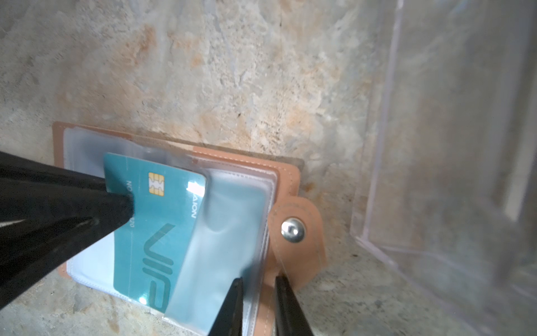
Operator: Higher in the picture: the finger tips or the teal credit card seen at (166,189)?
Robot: The teal credit card seen at (166,189)
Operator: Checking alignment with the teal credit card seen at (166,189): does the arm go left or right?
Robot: Left
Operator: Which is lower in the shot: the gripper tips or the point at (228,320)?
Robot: The point at (228,320)
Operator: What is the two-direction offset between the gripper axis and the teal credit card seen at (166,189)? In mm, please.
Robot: Left by 53 mm / up by 35 mm
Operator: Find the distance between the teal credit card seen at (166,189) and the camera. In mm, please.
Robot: Around 105 mm
